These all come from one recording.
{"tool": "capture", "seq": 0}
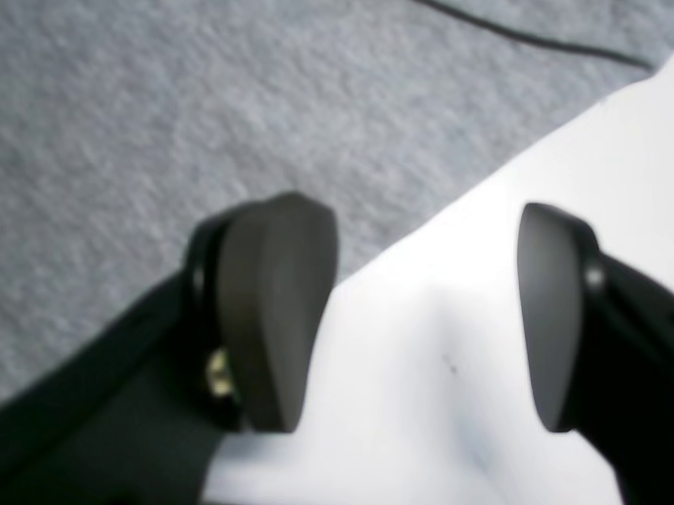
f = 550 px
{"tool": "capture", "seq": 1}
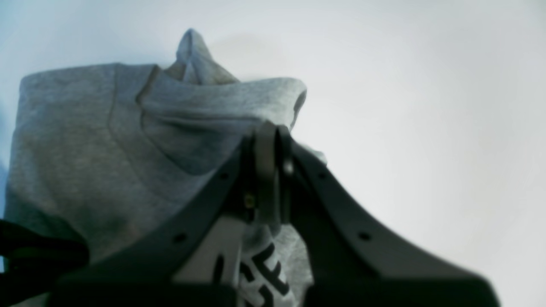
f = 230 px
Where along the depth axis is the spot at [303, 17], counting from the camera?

Approx. 8.4 inches.

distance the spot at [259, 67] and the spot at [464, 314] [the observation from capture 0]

Approx. 4.1 inches.

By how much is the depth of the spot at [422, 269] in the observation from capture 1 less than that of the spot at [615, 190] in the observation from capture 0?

4.5 inches.

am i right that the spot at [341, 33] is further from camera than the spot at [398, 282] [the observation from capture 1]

Yep.

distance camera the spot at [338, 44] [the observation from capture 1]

Approx. 8.4 inches.

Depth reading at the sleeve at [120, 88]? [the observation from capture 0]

Approx. 7.3 inches.

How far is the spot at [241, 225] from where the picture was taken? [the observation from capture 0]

Approx. 3.4 inches.

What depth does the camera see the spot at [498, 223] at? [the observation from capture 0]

Approx. 6.6 inches.

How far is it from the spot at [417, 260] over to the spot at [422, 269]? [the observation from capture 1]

Approx. 0.1 inches.

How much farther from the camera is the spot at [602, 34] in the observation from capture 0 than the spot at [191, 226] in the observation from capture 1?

4.4 inches.

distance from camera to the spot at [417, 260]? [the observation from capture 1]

Approx. 2.0 inches.

